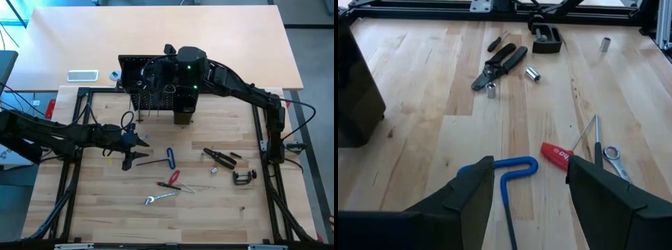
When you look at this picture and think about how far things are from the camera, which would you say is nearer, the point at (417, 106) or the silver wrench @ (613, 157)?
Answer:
The silver wrench @ (613, 157) is closer to the camera.
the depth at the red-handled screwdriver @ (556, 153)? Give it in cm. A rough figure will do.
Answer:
It's roughly 29 centimeters from the lens.
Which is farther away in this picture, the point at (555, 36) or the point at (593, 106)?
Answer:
The point at (555, 36), I'd say.
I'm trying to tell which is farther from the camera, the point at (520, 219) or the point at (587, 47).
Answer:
The point at (587, 47) sits farther back.
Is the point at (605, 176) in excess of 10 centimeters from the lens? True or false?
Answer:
false
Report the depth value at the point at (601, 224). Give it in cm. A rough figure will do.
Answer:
The camera is 7 centimeters from the point at (601, 224).
